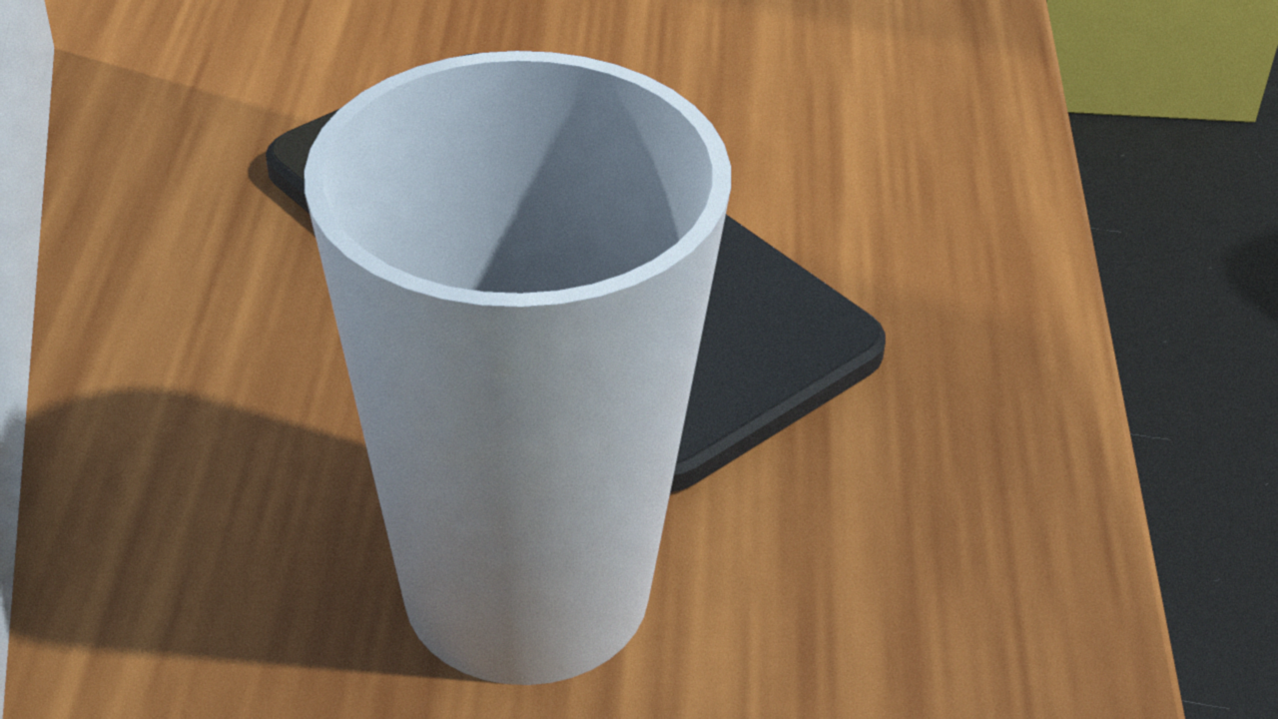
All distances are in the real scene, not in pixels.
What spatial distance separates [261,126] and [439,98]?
0.171 m

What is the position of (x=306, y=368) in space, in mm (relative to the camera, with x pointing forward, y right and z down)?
(426, -74, 2)

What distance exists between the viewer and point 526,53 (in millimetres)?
337

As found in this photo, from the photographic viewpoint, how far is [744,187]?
48.0cm

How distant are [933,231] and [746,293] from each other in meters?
0.059

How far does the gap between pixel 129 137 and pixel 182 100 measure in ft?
0.065

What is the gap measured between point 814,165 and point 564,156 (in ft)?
0.505

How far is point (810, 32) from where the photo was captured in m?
0.534

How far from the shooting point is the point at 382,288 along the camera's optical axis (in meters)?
0.293

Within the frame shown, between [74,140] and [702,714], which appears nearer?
[702,714]

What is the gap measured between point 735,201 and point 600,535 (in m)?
0.160

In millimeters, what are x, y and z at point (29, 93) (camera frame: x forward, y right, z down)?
(465, -147, -64)

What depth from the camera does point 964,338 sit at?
17.33 inches

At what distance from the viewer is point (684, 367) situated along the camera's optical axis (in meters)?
0.322

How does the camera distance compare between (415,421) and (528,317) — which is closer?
(528,317)

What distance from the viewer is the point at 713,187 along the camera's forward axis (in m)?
0.310

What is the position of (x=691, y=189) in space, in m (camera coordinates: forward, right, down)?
(0.327, 0.009, -0.029)

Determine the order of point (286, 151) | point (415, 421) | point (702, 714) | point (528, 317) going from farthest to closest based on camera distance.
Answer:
point (286, 151) → point (702, 714) → point (415, 421) → point (528, 317)

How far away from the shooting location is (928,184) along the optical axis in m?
0.483

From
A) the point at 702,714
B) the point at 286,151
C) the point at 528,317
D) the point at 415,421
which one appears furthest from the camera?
the point at 286,151

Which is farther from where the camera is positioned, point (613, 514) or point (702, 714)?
point (702, 714)

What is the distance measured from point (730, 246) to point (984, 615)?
114mm

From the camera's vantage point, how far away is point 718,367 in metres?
0.418
